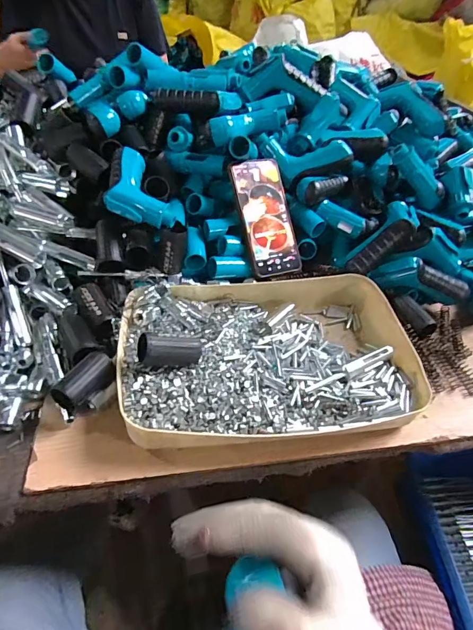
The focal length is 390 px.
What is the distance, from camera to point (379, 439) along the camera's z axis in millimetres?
433

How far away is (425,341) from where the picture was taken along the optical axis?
0.525 metres

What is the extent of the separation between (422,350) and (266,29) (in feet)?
5.150

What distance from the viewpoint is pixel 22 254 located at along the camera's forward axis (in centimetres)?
48.0

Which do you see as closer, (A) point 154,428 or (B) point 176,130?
(A) point 154,428

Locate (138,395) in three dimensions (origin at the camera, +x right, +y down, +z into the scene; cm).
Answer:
(-9.8, 8.1, 39.4)

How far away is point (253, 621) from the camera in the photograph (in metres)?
0.190

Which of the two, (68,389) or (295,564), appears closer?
(295,564)

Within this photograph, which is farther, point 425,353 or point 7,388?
point 425,353

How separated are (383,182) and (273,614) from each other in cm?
57.5

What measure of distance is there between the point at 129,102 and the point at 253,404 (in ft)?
1.546

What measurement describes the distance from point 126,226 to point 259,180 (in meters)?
0.196

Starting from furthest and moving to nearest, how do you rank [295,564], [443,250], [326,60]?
[326,60], [443,250], [295,564]

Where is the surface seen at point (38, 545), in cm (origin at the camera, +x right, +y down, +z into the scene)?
(-23.0, 26.9, 45.9)

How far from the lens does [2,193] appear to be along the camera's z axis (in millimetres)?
534

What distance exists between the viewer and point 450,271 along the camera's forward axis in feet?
1.877

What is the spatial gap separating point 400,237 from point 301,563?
17.65 inches

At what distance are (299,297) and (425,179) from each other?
0.860 feet

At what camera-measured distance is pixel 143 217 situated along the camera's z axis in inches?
19.13

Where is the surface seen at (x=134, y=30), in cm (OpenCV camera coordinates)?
(-31.3, -87.9, 121.4)

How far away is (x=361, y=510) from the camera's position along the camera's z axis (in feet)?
1.867

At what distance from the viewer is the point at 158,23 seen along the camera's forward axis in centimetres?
123.7

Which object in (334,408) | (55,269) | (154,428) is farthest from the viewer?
(55,269)
